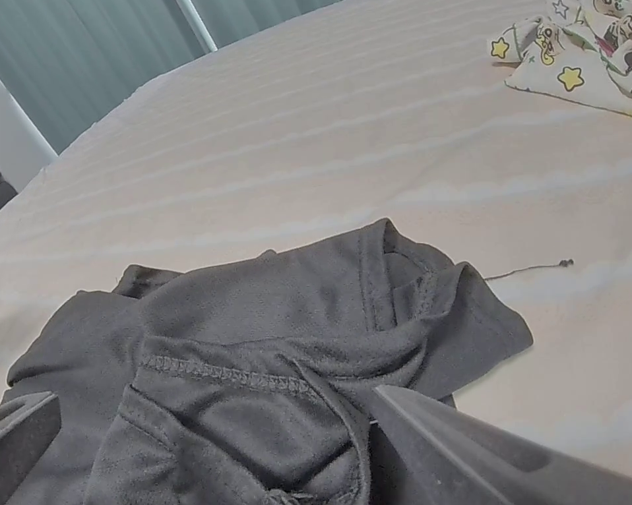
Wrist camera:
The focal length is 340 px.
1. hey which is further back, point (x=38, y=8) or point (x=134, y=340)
Point (x=38, y=8)
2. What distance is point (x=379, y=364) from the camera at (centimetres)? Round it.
Around 14 cm
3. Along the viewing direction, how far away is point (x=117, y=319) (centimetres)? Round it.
Around 18 cm
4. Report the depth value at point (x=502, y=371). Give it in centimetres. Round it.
Around 15 cm
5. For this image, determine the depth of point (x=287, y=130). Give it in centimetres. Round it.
Around 40 cm
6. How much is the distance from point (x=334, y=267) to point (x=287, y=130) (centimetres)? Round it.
Around 26 cm
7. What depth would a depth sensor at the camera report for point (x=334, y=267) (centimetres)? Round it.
Around 19 cm
